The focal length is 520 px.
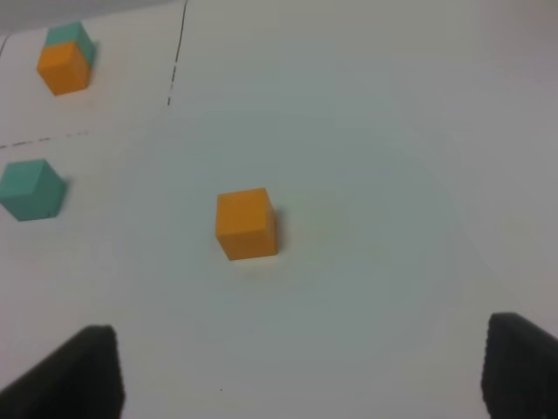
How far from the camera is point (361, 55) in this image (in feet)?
1.827

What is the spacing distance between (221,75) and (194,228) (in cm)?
20.4

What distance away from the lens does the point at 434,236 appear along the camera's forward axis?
1.353ft

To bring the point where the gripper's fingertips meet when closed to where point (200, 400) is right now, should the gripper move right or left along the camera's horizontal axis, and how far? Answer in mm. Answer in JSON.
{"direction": "left", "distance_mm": 59}

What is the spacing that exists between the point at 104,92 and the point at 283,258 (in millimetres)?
320

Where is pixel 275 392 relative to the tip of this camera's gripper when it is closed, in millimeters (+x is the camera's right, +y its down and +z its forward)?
(-5, 93, 244)

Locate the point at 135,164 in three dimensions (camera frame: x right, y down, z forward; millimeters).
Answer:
(-141, -48, 523)

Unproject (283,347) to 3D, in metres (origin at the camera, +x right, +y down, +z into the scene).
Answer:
(0.005, 0.098, 0.382)

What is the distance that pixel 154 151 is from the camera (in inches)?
20.84

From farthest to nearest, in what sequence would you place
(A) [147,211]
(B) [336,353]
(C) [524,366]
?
1. (A) [147,211]
2. (B) [336,353]
3. (C) [524,366]

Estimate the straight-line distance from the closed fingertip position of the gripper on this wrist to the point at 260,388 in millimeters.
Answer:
264

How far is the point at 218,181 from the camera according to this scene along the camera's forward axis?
0.491 metres

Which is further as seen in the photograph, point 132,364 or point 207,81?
point 207,81

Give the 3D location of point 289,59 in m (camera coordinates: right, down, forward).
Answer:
(0.013, -0.167, 0.575)

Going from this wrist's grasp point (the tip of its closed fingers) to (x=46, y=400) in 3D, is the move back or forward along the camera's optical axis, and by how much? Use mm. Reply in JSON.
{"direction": "back", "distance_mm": 31}

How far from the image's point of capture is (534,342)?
0.100 m

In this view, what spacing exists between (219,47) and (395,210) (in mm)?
308

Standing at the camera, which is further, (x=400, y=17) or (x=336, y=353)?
(x=400, y=17)

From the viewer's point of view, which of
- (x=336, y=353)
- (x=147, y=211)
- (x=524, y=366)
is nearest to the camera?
(x=524, y=366)

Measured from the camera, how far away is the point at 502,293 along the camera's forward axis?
37.6 centimetres

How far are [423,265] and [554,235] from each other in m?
0.098

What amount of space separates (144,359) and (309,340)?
0.125 meters

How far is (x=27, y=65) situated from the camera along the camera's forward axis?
2.173ft

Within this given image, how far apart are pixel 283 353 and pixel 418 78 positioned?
0.304 m

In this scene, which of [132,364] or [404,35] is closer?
[132,364]

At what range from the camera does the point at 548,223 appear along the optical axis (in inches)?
15.81

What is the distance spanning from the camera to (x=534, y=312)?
1.194ft
